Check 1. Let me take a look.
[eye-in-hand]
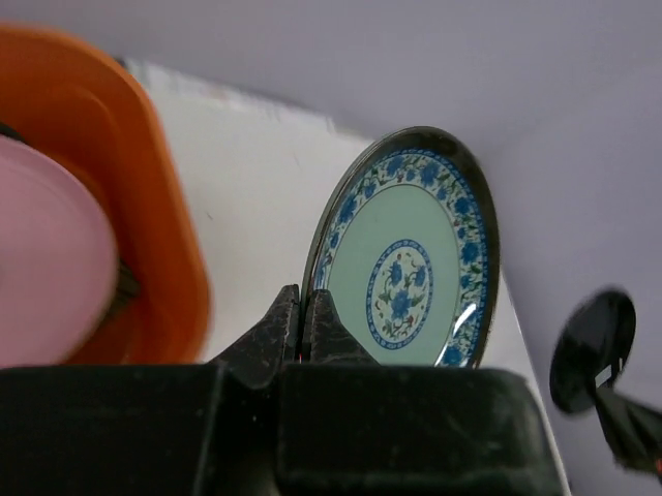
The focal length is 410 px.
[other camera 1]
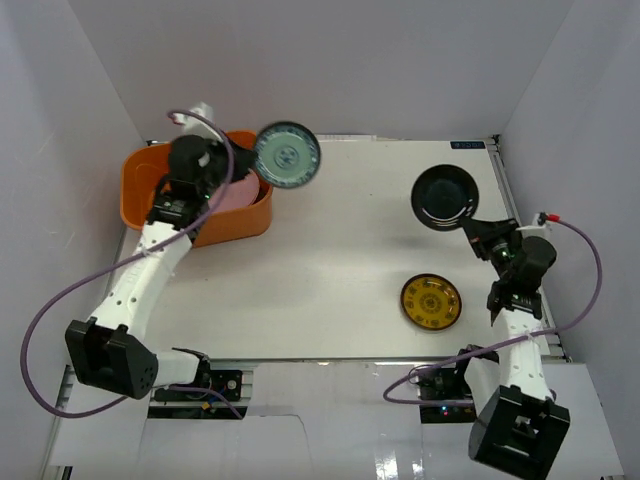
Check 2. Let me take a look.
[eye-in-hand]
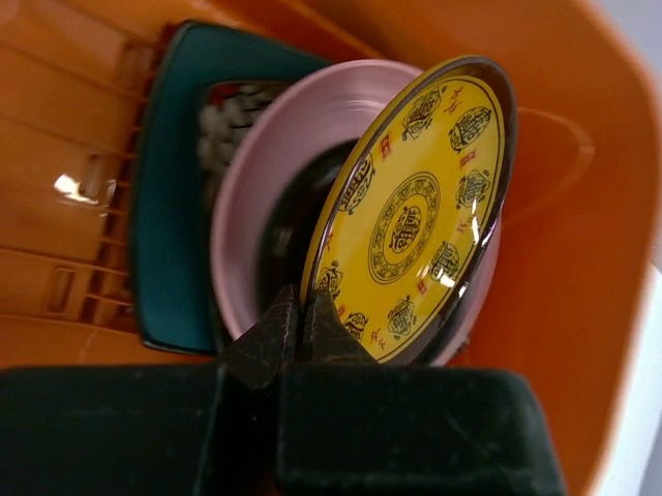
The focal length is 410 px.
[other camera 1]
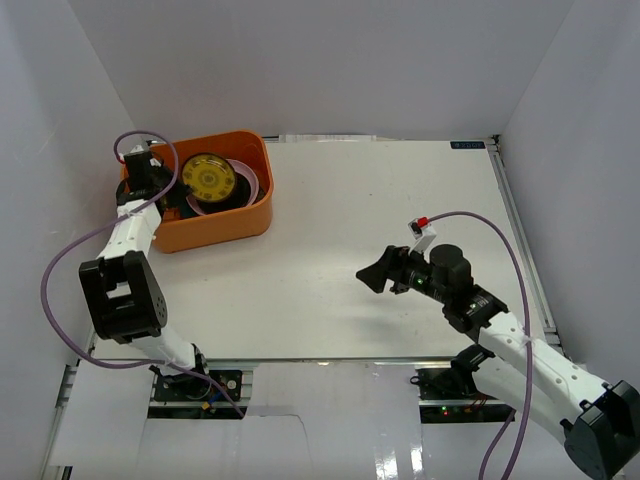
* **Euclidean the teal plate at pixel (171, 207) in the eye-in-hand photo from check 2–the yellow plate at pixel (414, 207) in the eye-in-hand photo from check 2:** 0.119 m
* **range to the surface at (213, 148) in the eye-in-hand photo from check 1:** 0.530 m
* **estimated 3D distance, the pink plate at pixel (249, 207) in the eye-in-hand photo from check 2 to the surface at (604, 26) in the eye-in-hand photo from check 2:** 0.197 m
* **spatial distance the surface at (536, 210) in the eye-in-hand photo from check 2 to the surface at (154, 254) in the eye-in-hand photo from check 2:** 0.257 m
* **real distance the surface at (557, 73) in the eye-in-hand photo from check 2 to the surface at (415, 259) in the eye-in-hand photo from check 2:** 0.145 m
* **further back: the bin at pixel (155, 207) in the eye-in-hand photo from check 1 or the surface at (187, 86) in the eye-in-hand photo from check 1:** The surface at (187, 86) in the eye-in-hand photo from check 1
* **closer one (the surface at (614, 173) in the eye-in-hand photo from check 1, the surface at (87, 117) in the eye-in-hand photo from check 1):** The surface at (87, 117) in the eye-in-hand photo from check 1
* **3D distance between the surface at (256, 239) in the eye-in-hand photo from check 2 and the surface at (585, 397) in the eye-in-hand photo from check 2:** 0.220 m
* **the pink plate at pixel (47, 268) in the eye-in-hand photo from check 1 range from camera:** 0.318 m
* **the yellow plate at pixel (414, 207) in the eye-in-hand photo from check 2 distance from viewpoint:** 0.188 m
